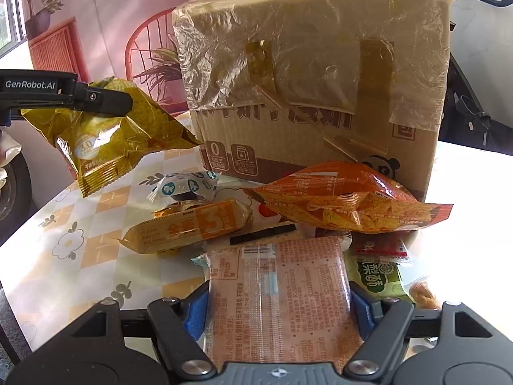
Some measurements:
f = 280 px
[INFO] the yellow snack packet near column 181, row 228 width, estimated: 30 millimetres
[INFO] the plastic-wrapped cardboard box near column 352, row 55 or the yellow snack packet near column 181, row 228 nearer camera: the plastic-wrapped cardboard box
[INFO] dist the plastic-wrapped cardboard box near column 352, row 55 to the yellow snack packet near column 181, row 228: 207 millimetres
